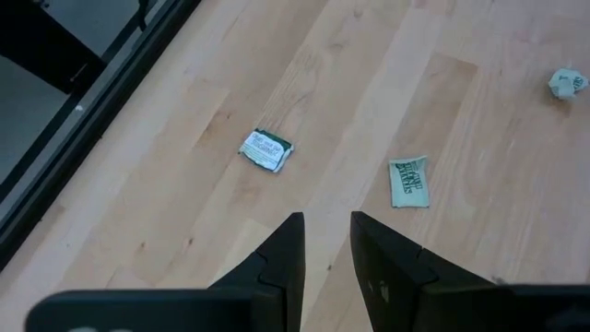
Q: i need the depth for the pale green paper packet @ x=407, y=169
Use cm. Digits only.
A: 29.3
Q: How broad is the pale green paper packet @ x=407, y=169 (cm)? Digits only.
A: 3.3
